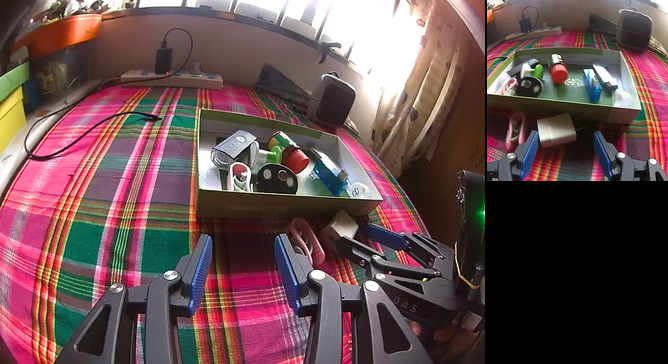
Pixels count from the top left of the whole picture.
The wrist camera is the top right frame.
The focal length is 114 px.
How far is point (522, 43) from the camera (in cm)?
38.0
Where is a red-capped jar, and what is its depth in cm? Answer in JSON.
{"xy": [558, 68], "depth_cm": 17.4}
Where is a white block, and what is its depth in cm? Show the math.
Position in the image: (556, 132)
Edge pixels: (553, 116), (559, 144)
Size in the image = sqrt((559 - 553)^2 + (144 - 116)^2) = 29 px
Actual size: about 3.2 cm
Distance = focal length * actual size / size in the image = 114 * 3.2 / 29 = 12.6 cm
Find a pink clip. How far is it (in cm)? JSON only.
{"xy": [515, 130], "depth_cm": 13.0}
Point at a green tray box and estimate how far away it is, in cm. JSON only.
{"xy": [558, 107], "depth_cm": 13.3}
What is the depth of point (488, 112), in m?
0.167
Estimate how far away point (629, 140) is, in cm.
12.2
